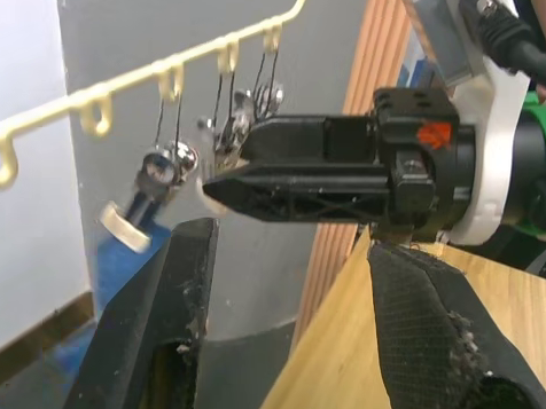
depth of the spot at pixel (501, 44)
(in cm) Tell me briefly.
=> In camera coordinates, the spot at pixel (501, 44) has a depth of 12.5 centimeters.
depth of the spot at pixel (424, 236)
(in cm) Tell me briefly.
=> In camera coordinates, the spot at pixel (424, 236) has a depth of 17.6 centimeters.
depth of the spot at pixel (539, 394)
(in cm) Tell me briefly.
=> In camera coordinates, the spot at pixel (539, 394) has a depth of 6.0 centimeters.
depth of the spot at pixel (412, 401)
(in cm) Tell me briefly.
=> In camera coordinates, the spot at pixel (412, 401) has a depth of 7.3 centimeters.
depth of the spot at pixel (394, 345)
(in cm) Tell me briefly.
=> In camera coordinates, the spot at pixel (394, 345) has a depth of 8.3 centimeters.
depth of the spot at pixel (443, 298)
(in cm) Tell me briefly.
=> In camera coordinates, the spot at pixel (443, 298) has a depth of 7.3 centimeters.
